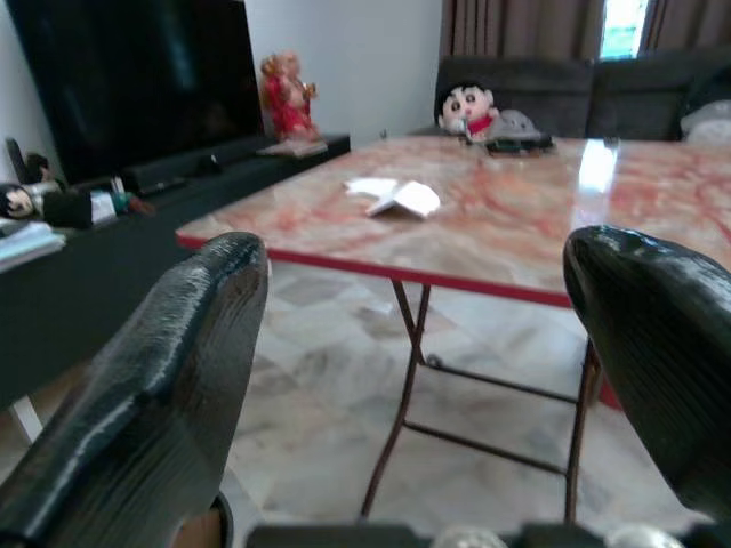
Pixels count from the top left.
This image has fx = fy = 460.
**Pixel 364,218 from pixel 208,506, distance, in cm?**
approx. 63.3 centimeters

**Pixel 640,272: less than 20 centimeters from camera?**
yes

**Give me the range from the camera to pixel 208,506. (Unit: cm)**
approx. 7.4 centimeters

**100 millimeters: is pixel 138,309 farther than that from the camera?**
no

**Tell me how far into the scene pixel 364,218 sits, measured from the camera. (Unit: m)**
approx. 0.696 meters

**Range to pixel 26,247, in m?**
approx. 1.055 meters

